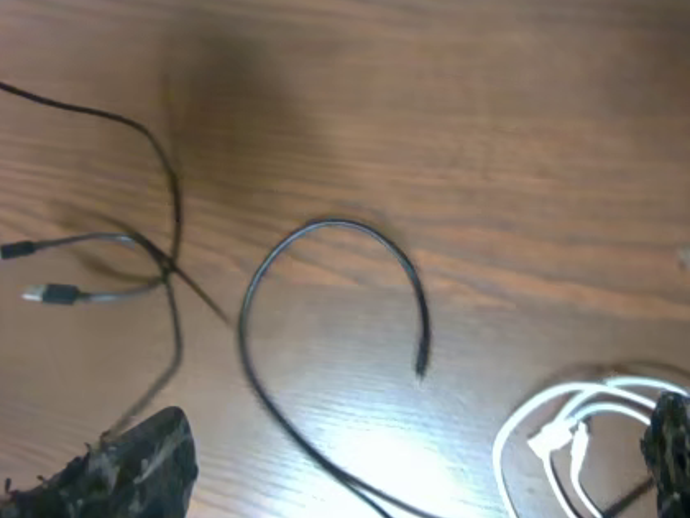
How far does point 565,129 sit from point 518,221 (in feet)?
0.226

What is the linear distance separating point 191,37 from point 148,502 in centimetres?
41.5

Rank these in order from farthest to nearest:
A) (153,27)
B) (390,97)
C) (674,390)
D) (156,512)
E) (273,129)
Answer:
(153,27)
(273,129)
(390,97)
(674,390)
(156,512)

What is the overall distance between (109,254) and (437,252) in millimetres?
264

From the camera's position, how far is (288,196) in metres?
0.402

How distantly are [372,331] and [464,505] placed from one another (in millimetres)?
134

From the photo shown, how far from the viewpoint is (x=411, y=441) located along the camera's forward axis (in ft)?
1.202

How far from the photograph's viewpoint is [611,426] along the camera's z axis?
0.326 metres

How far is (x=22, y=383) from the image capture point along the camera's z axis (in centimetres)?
46.9

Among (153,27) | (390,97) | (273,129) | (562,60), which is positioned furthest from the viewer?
(153,27)

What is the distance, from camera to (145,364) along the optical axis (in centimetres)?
43.4

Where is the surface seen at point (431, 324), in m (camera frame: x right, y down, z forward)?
(0.060, 0.045, 0.365)

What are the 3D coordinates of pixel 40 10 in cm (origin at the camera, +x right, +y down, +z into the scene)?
(-25.4, -20.9, 47.9)

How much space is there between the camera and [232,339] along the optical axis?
41.1cm

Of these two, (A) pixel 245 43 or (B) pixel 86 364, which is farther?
(B) pixel 86 364

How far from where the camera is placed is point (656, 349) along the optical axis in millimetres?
319

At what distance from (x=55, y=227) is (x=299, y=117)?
22.7cm

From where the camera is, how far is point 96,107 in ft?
1.500

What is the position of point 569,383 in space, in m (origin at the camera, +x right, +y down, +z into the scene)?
(0.147, 0.082, 0.335)

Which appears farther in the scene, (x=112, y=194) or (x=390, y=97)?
(x=112, y=194)

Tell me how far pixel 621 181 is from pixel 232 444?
1.095 feet

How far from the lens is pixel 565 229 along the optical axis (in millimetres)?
339

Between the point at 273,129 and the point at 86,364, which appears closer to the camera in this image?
the point at 273,129
